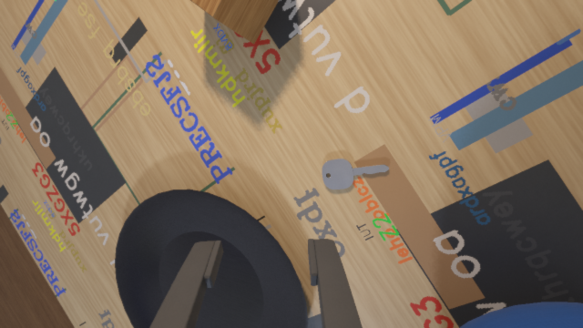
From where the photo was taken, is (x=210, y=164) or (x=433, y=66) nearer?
(x=433, y=66)

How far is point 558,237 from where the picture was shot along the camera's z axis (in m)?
0.17

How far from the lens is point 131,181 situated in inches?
10.79

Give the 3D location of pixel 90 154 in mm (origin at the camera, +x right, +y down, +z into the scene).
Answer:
(-230, -11, 286)

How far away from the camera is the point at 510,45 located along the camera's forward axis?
0.517 feet

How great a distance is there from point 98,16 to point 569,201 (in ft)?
1.38

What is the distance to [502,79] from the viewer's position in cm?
16.2

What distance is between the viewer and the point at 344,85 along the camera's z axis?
19.1 centimetres

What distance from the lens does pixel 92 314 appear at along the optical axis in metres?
0.33

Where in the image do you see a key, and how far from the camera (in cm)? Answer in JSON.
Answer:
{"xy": [345, 172], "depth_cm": 19.8}

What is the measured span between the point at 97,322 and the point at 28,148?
24.5 centimetres

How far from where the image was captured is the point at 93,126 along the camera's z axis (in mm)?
278

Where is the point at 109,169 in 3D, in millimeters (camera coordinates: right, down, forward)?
(-204, 6, 281)

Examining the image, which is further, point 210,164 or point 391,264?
point 210,164

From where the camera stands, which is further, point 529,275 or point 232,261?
point 232,261

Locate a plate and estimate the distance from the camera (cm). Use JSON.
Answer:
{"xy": [242, 275], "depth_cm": 24.4}

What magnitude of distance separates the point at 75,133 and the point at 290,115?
261mm

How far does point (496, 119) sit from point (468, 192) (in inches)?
2.05

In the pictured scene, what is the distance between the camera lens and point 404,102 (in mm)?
181
